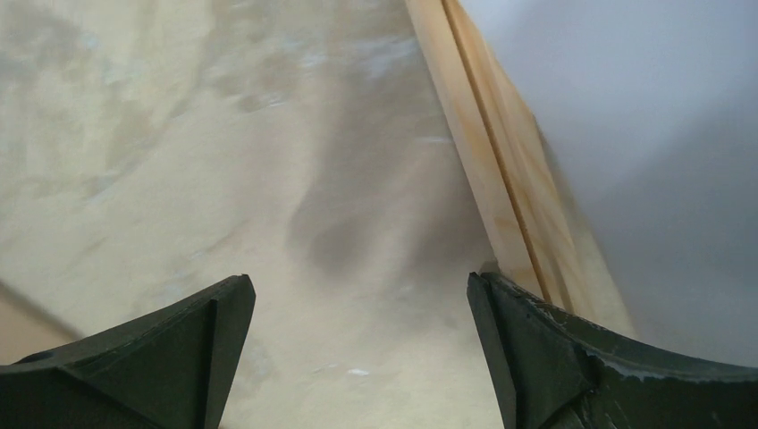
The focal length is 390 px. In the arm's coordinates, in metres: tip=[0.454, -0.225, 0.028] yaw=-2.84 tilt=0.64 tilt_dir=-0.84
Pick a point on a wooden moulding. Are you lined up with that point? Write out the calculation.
Wooden moulding: pixel (548, 256)
Going straight down, the gripper lands at: (376, 269)
Gap right in the picture ≈ 0.064 m
Gap up in the picture ≈ 0.017 m
Picture right, in the arm's axes = (cos(yaw), sin(yaw)) = (cos(-2.84), sin(-2.84)) = (-0.955, -0.297)
Picture up, in the arm's axes = (-sin(yaw), cos(yaw)) = (0.297, -0.955)
Move = gap right · picture right + gap up · picture up = 0.064 · (-0.955, -0.297) + 0.017 · (0.297, -0.955) = (-0.056, -0.035) m
Target = tip + move = (0.454, -0.225) + (-0.056, -0.035) = (0.398, -0.260) m
Length of the move = √((-0.056)² + (-0.035)²) = 0.066 m
Lined up (within 0.02 m)? 0.066 ≥ 0.02, so no
